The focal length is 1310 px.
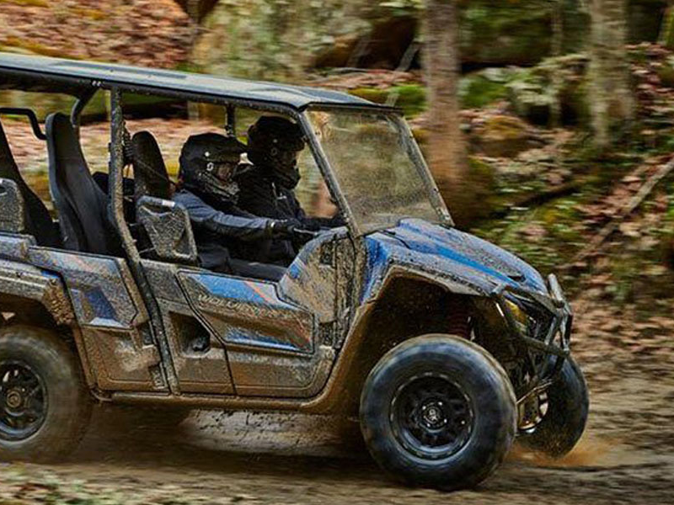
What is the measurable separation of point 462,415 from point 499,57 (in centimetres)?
808

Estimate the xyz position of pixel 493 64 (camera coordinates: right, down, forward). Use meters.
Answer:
(1.64, -1.98, 13.81)

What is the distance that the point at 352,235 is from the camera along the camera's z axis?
6.45 m

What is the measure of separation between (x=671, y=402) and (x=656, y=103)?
428 centimetres

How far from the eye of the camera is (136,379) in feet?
22.3

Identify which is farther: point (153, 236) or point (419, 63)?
point (419, 63)

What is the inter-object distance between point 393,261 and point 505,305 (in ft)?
1.90

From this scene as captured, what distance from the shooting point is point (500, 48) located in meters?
13.8

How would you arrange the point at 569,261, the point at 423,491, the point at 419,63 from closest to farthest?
the point at 423,491 < the point at 569,261 < the point at 419,63

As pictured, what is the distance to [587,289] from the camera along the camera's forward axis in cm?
1049

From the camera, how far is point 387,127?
284 inches

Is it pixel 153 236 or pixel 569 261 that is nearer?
pixel 153 236

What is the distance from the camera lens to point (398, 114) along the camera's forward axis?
24.2ft

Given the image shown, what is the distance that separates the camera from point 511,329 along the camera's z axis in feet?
20.9

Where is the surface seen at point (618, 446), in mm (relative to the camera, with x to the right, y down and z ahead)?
(1642, 1132, 7685)

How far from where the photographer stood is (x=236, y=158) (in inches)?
279

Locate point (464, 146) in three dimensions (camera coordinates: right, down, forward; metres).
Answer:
(1.06, -0.88, 10.92)

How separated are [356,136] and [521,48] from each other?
725 cm

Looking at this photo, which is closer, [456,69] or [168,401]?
[168,401]

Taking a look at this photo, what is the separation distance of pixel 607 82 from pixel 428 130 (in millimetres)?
1876

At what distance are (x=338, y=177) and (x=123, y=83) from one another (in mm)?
1235

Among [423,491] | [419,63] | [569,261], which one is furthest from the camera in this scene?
[419,63]

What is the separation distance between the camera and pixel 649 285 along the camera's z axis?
1030 cm
